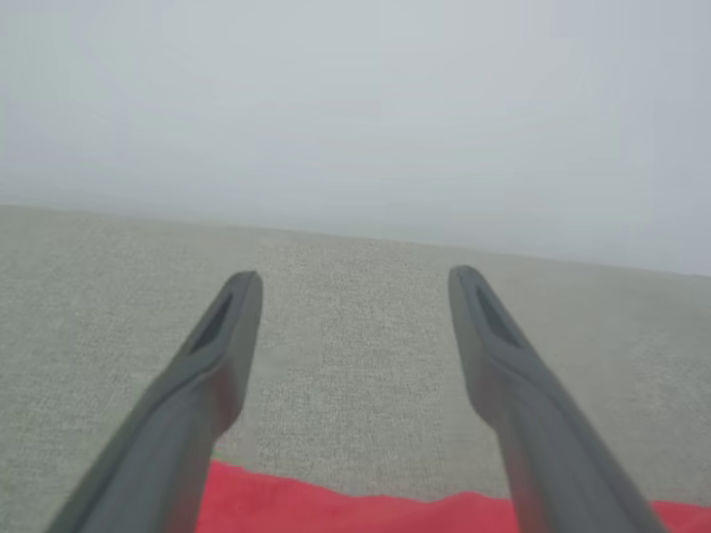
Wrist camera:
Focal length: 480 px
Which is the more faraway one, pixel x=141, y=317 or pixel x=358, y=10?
pixel x=358, y=10
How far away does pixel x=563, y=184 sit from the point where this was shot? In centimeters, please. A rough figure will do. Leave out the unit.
65
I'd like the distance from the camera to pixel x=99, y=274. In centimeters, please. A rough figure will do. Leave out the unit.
36
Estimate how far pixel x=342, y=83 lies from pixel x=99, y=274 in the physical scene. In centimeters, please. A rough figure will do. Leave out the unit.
34
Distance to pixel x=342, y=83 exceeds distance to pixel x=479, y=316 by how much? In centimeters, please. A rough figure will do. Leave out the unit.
46
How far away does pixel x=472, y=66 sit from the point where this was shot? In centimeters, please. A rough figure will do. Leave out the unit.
55
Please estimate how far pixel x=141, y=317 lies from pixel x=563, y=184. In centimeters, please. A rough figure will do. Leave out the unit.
56
